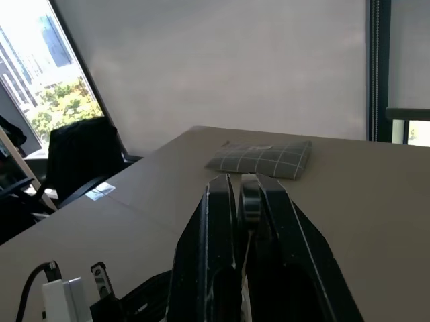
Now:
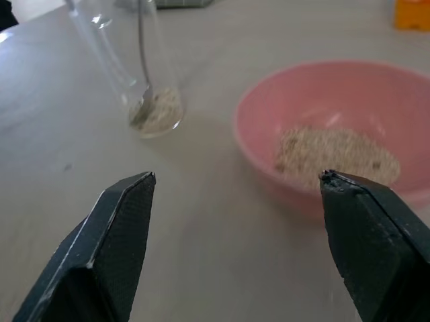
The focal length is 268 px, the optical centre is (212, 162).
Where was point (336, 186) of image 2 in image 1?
on the gripper
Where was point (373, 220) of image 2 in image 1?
on the gripper
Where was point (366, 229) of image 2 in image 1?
on the gripper
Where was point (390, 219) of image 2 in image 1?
on the gripper
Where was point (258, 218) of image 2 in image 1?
out of view
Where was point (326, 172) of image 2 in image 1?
on the gripper
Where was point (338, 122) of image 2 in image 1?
out of view
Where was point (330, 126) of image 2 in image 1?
out of view
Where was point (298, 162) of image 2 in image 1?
out of view
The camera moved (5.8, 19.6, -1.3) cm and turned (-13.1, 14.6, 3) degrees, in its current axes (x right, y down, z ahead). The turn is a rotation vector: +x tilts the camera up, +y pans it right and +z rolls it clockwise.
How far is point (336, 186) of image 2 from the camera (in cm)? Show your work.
In image 1: it moves with the camera, so can't triangulate
Estimated depth ≈ 8.9 cm
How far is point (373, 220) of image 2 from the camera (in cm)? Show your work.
In image 1: it moves with the camera, so can't triangulate
Estimated depth ≈ 6.6 cm
